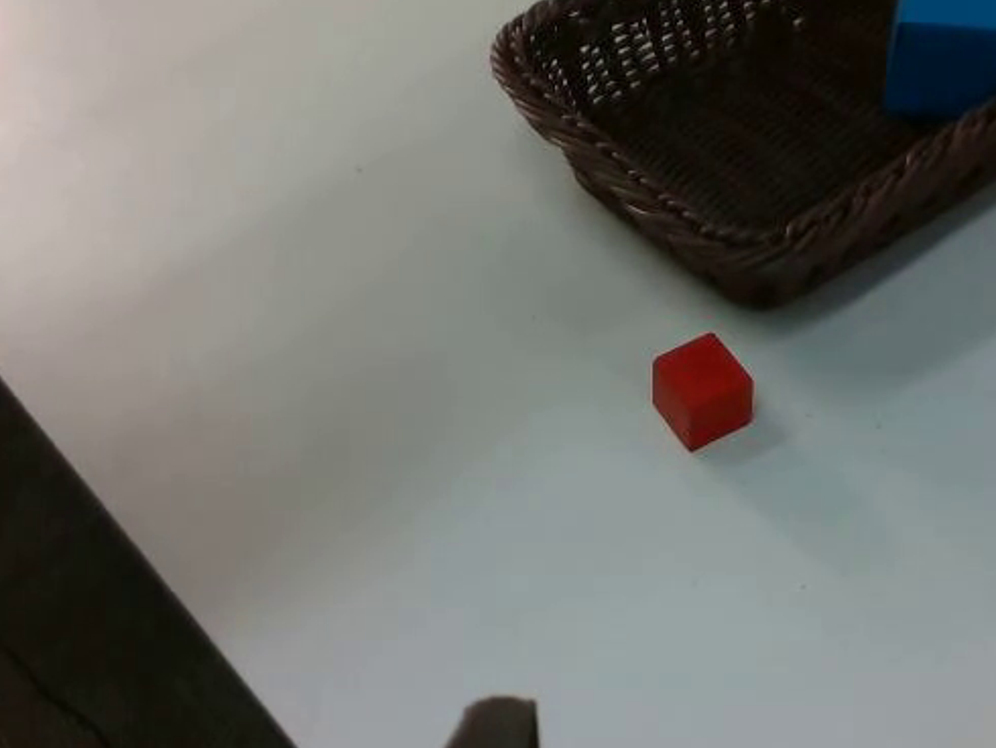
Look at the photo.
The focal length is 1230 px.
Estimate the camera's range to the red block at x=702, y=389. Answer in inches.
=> 18.5 inches
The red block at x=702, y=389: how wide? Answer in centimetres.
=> 3.8 centimetres
